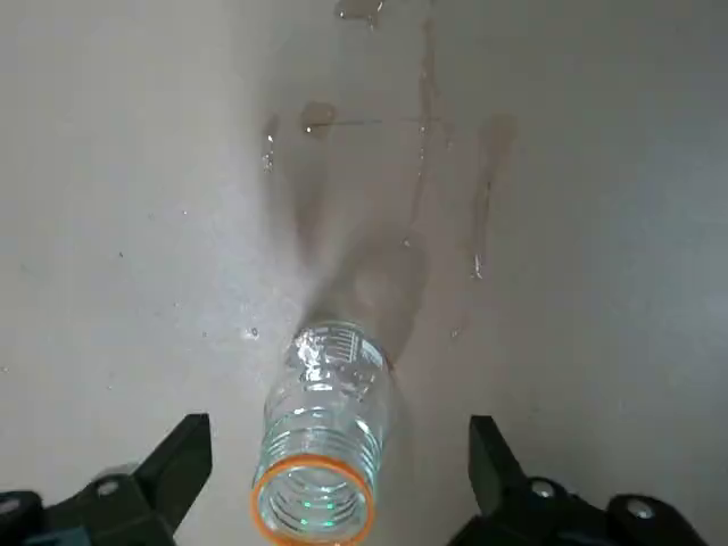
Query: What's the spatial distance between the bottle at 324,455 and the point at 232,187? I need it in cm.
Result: Close to 12.9 cm.
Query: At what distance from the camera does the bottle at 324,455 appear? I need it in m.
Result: About 0.150 m.
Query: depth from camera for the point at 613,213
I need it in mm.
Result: Around 209 mm.
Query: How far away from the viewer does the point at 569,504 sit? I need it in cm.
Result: I'd estimate 9.2 cm.
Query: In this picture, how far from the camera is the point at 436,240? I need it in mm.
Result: It's roughly 215 mm from the lens.
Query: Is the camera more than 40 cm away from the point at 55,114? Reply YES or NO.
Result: NO
